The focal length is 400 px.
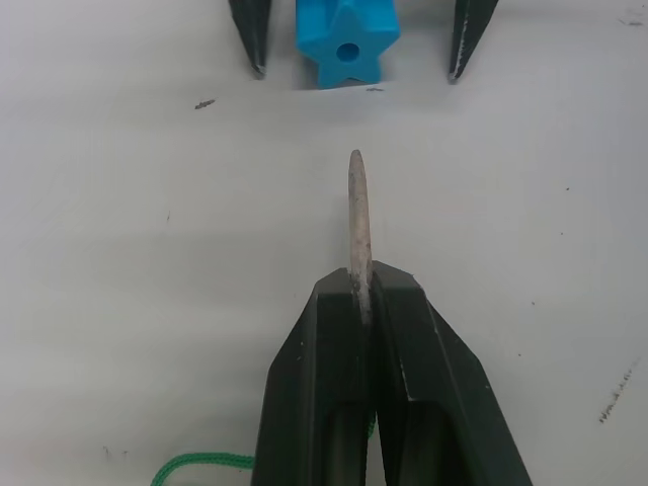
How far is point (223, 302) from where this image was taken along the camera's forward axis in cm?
11.3

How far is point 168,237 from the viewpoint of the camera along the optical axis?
0.124 meters

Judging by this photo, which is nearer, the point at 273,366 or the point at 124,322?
the point at 273,366

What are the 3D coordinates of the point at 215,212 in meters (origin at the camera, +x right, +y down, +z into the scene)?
(-0.034, -0.009, 0.125)

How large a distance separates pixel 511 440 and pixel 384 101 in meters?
0.111

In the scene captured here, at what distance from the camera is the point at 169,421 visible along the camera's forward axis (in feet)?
0.333

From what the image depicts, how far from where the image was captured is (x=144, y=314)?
0.374 feet

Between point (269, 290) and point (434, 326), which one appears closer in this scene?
point (434, 326)

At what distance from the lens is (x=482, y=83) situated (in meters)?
0.137

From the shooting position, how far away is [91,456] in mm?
100

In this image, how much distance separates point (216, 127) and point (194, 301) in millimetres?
63

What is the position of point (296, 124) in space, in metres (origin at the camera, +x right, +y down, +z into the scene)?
(-0.010, -0.040, 0.137)

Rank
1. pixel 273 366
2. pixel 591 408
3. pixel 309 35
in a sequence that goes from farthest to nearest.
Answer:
pixel 309 35 > pixel 591 408 > pixel 273 366

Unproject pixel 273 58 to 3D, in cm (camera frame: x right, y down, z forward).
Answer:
(-1.9, -6.9, 15.1)

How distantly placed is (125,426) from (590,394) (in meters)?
0.117

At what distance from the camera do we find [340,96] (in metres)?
0.140

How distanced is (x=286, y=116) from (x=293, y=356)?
9.4cm

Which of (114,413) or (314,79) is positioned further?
(314,79)

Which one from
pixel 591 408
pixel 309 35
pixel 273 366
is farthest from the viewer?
pixel 309 35

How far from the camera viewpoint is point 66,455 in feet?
0.331

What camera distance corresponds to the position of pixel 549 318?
104 mm

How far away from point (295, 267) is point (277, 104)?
62mm

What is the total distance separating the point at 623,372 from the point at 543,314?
0.072 ft
